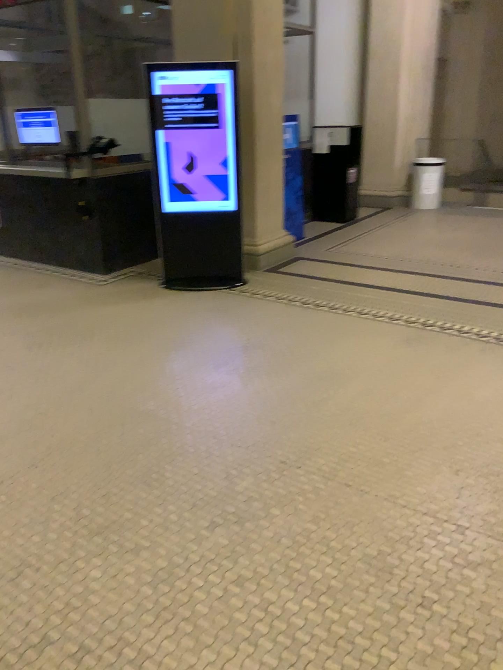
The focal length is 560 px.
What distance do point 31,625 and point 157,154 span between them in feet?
12.6

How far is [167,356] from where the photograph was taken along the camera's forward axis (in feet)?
11.8

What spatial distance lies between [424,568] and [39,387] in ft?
7.53

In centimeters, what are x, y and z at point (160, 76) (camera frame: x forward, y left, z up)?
(448, 73, 203)

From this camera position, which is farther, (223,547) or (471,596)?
(223,547)

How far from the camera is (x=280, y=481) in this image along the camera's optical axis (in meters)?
2.35

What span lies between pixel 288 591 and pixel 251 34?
465cm

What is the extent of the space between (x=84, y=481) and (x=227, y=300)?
8.06 feet

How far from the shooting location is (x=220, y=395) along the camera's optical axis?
3072 millimetres

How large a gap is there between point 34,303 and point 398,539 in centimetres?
363

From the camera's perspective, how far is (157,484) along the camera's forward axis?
2344 millimetres

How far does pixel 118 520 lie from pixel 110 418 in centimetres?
81

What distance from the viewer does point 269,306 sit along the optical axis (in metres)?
4.46

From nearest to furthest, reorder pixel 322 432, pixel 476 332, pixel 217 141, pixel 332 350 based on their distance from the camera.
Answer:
pixel 322 432 → pixel 332 350 → pixel 476 332 → pixel 217 141

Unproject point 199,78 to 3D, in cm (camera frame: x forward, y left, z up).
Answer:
(449, 41, 201)

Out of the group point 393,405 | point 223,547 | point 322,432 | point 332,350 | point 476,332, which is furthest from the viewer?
point 476,332

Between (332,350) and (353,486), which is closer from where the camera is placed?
(353,486)

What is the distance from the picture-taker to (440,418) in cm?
281

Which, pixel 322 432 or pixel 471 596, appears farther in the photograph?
pixel 322 432

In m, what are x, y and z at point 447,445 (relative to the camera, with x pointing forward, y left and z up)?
(2.59, -0.92, -0.55)

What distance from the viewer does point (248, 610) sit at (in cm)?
174

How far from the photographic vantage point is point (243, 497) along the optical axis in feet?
7.39

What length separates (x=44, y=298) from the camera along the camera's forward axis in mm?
4750
